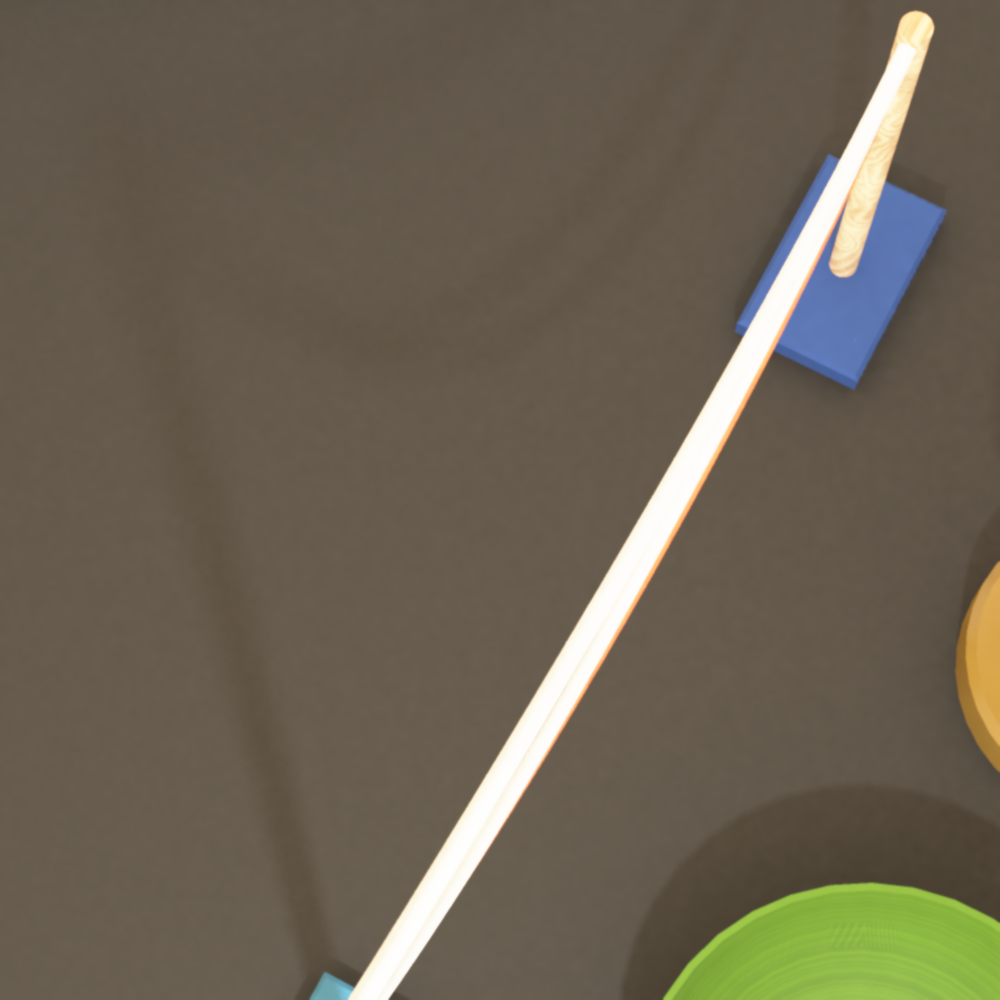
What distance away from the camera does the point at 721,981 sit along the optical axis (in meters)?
1.062

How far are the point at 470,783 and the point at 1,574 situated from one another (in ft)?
0.765

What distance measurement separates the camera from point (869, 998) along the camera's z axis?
3.556 feet

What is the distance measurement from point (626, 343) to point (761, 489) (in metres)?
0.094

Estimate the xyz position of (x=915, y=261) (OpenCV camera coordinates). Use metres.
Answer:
(0.192, -0.110, 1.180)

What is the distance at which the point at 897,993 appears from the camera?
3.549 feet

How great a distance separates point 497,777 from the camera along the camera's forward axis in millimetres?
834

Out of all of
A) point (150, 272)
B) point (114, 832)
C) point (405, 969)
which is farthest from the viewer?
point (150, 272)

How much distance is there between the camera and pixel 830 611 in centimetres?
114.5

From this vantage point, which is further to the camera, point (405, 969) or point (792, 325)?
point (792, 325)

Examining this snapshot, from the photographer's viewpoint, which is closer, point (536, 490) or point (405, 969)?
point (405, 969)

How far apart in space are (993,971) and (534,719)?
12.32 inches

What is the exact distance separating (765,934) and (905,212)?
34.8 cm

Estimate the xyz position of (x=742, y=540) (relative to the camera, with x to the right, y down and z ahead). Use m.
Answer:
(0.110, 0.018, 1.155)

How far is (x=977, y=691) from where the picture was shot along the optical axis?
109.9 centimetres

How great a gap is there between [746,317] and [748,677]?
0.167 meters

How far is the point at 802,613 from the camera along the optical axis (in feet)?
3.754

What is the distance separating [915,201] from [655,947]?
36.7 centimetres

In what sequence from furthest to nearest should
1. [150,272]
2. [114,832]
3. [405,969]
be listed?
1. [150,272]
2. [114,832]
3. [405,969]

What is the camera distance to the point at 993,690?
3.599ft

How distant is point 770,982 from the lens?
42.34 inches

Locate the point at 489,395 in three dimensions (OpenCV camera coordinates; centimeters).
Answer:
(-0.5, -4.8, 117.7)
